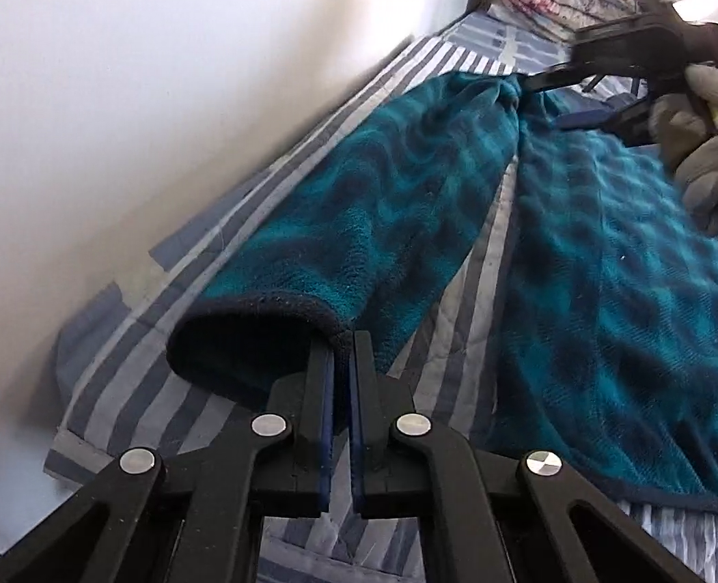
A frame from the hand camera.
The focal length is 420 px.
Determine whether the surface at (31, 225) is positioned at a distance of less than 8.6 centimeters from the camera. No
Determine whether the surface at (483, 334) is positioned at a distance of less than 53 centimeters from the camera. Yes
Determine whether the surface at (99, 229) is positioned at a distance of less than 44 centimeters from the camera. Yes
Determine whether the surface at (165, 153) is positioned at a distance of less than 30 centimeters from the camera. Yes
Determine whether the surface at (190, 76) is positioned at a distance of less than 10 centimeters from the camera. No
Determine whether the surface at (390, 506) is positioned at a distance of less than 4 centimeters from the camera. No
